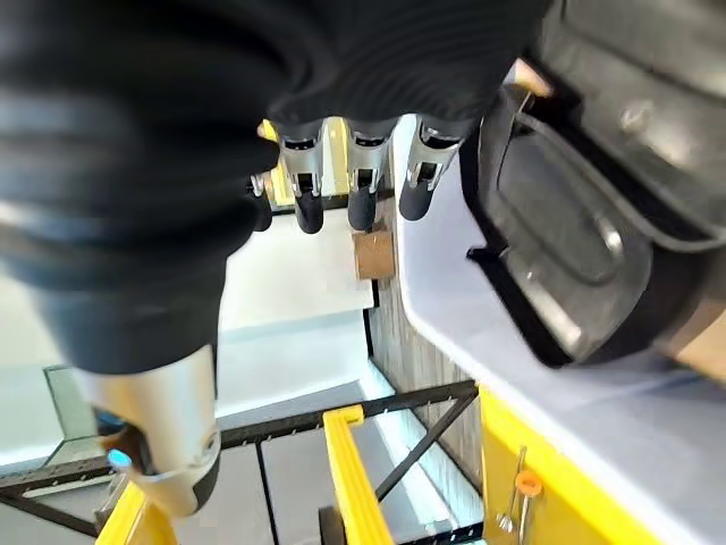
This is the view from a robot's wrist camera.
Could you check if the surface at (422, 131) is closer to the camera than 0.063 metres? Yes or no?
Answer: No
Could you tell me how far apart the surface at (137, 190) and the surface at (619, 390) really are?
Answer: Approximately 0.283 metres
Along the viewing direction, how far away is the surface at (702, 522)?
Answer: Approximately 0.151 metres
